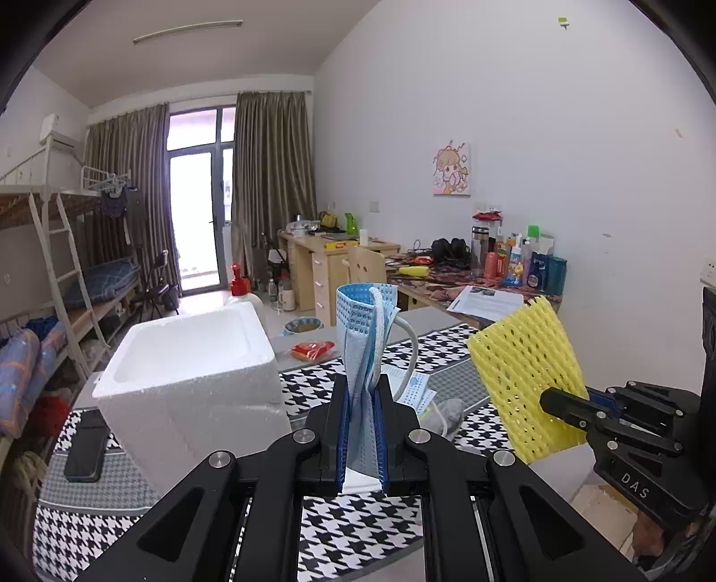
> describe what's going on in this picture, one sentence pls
Black grippers reach over a table with a houndstooth-patterned cloth in a shared bedroom with bunk beds and desks along the walls.
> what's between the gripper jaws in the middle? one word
Mask
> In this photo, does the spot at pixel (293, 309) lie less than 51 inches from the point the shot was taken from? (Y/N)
N
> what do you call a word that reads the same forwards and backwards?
A palindrome
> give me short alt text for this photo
A dorm-style room with bunk beds, curtains and a cluttered table, seen past black gripper jaws.
